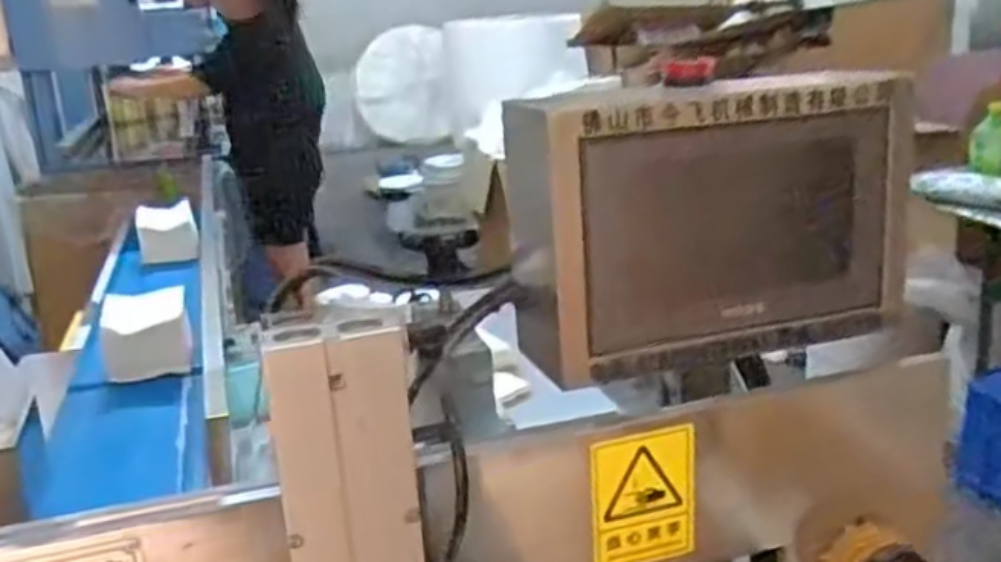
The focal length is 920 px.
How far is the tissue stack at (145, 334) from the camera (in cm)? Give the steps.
Edges: (147, 292), (146, 379)
Real size ≈ 13.3 cm
Size in pixels = √((147 − 146)² + (379 − 292)²) = 87 px
Distance from the camera = focal length × real size ÷ size in pixels = 920 × 13.3 ÷ 87 = 140.6 cm
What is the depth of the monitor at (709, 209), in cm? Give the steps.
Edges: (509, 227), (906, 227)
Real size ≈ 24.5 cm
Size in pixels = 906 − 509 = 397 px
Distance from the camera = focal length × real size ÷ size in pixels = 920 × 24.5 ÷ 397 = 56.8 cm
